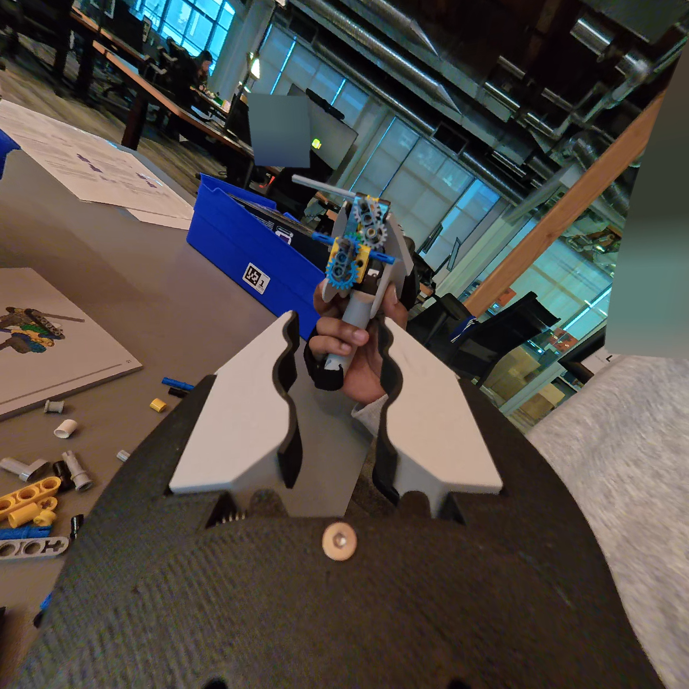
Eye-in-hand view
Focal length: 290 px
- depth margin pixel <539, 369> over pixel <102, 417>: 4.09 m.
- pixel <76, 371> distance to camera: 0.20 m.
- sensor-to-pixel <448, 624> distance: 0.04 m.
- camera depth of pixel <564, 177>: 3.32 m.
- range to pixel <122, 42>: 3.10 m.
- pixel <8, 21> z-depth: 2.34 m.
